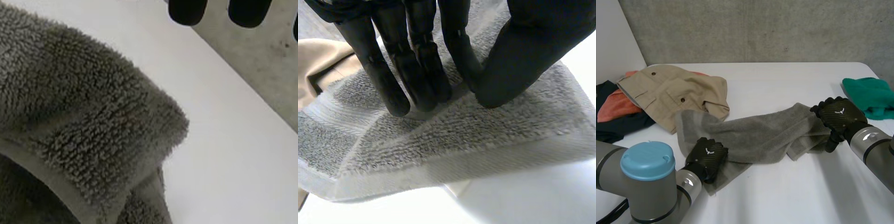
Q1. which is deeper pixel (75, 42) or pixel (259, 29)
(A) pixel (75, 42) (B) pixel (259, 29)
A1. B

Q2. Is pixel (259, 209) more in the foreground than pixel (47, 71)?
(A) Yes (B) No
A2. B

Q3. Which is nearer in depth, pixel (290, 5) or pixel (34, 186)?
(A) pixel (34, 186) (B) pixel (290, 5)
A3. A

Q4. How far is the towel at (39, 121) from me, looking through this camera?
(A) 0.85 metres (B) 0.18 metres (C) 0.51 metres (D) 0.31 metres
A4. B

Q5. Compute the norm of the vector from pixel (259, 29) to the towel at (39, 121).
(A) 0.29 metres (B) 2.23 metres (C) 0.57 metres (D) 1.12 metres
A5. C

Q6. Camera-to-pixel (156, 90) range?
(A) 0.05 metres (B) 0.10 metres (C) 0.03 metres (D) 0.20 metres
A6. D

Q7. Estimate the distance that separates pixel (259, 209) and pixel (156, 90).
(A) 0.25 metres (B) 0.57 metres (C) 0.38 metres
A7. A

